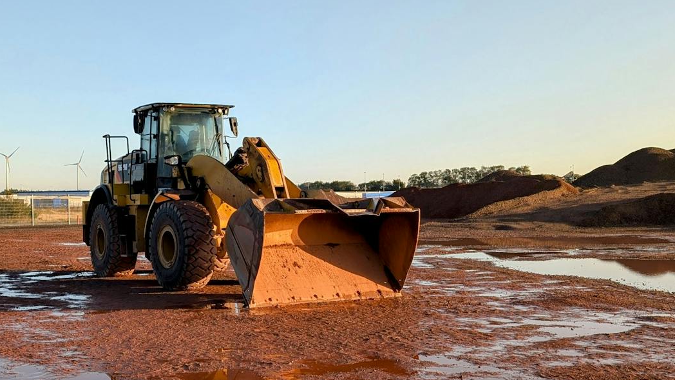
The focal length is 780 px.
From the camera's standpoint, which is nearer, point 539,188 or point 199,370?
point 199,370

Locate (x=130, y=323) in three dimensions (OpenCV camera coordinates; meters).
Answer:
(-2.53, 1.63, 9.26)

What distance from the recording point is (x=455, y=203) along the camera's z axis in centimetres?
5371

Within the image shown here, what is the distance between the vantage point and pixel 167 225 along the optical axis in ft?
37.4

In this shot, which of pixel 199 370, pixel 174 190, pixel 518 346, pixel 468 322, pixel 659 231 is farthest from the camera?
pixel 659 231

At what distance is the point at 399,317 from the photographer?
9798mm

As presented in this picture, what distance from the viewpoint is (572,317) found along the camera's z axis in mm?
10162

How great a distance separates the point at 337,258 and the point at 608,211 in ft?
96.9

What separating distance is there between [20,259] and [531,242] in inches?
644

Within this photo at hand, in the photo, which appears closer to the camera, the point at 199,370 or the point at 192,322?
the point at 199,370

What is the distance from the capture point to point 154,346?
7862 millimetres

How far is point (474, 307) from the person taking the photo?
35.9 feet

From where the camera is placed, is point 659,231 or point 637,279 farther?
point 659,231

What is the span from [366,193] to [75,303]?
1792 inches

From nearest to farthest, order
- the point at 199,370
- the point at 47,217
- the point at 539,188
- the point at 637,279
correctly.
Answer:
1. the point at 199,370
2. the point at 637,279
3. the point at 47,217
4. the point at 539,188

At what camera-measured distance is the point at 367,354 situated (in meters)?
7.66

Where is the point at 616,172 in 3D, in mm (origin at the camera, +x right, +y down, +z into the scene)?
(21477, -1270, 64397)

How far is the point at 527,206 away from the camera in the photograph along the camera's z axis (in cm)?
4481

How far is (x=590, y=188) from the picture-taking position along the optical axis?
55304 millimetres

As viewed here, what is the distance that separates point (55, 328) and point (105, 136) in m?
5.78

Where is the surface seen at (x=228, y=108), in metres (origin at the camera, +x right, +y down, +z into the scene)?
(-1.88, -1.39, 13.31)

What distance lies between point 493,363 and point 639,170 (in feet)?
195

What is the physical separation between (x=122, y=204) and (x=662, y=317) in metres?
8.75
